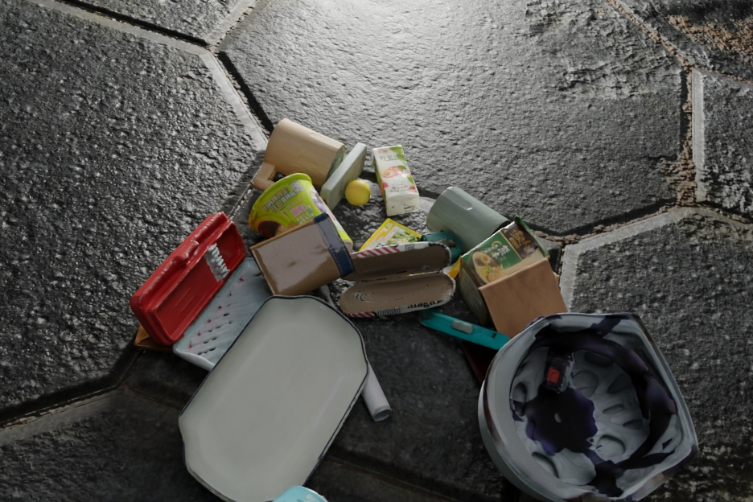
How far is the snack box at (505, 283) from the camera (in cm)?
104.5
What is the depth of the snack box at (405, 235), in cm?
108.3
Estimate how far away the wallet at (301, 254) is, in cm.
95.9
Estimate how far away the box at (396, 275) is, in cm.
100.3
